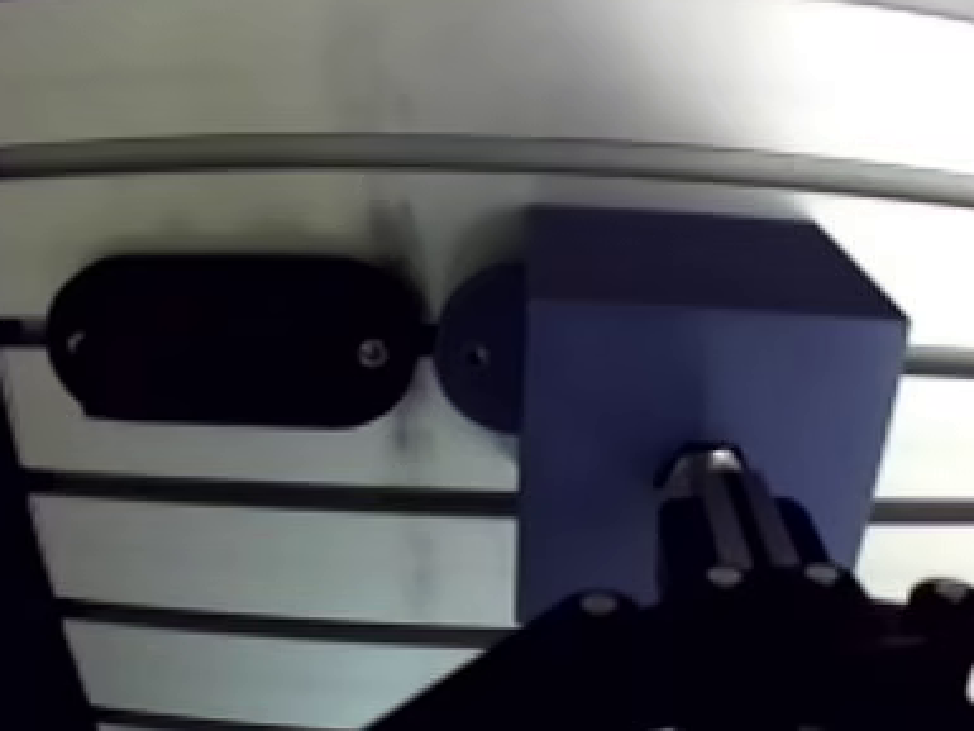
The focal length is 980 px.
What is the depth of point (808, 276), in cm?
19.7
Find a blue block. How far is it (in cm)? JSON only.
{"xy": [712, 327], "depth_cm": 17.9}
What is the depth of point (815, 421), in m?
0.188
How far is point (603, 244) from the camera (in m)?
0.210
